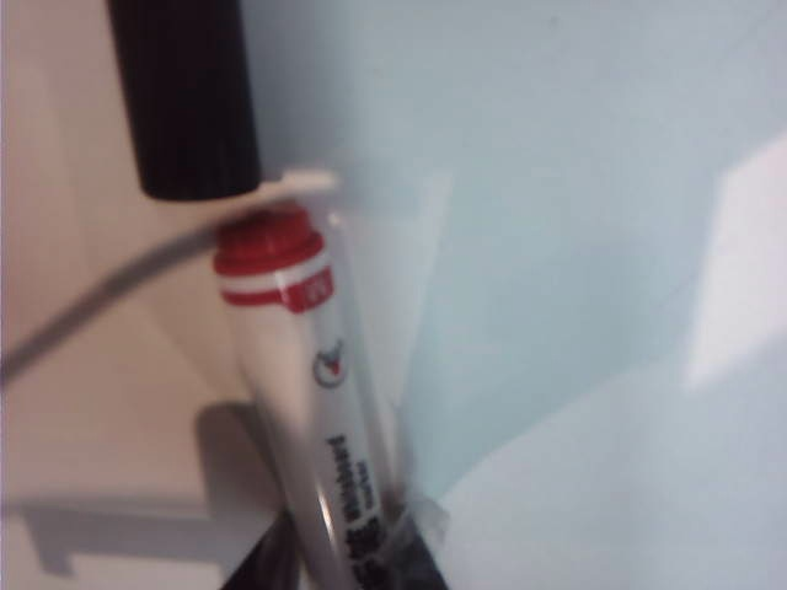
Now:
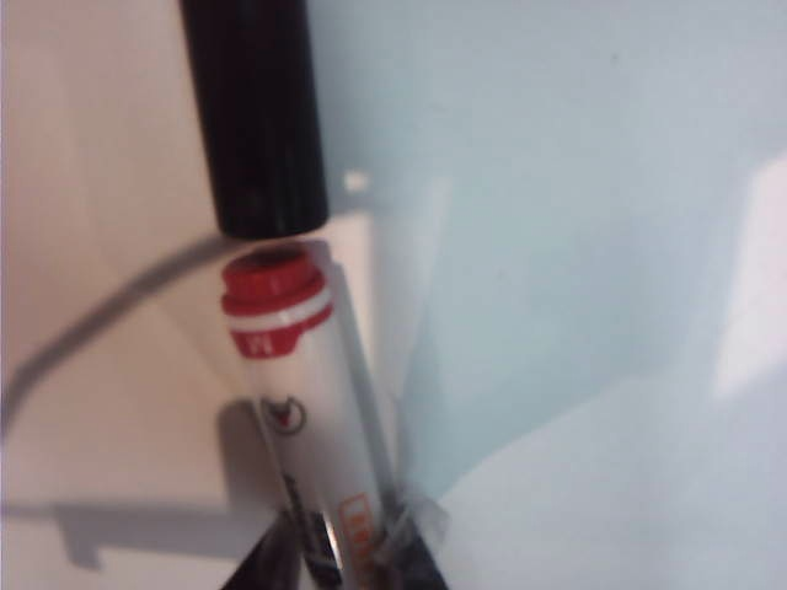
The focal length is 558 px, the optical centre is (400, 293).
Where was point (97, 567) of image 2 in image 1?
[71, 572]
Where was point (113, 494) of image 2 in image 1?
[87, 498]
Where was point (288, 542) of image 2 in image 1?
on the gripper
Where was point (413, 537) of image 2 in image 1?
on the gripper
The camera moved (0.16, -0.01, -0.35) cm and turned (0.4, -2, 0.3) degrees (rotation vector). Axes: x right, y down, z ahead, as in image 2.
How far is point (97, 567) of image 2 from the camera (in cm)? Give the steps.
In image 1: (71, 572)
Lens distortion: small
With the camera's turn undone = (71, 572) rotated by (-0.4, 2, -0.3) degrees = (97, 573)
Shift in y = 573 − 567 = 6 px, too small to triangulate
Depth by eye ≈ 12.2 cm
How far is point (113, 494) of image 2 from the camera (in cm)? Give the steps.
In image 1: (87, 498)
Lens distortion: small
With the camera's turn undone = (87, 498) rotated by (-0.4, 2, -0.3) degrees = (112, 500)
Shift in y = 500 − 494 = 6 px, too small to triangulate
Depth by eye ≈ 11.3 cm
